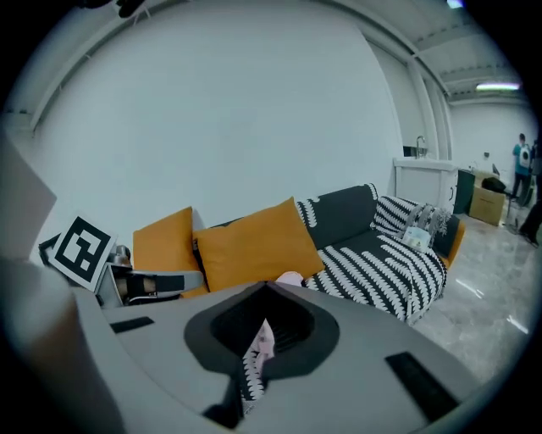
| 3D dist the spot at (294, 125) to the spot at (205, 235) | 72.0 cm |
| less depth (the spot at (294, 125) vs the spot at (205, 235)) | the spot at (205, 235) |
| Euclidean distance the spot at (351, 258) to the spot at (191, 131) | 102.3 cm |
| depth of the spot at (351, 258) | 54.1 cm |
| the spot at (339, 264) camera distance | 54.2 cm |
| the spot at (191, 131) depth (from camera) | 52.5 cm |
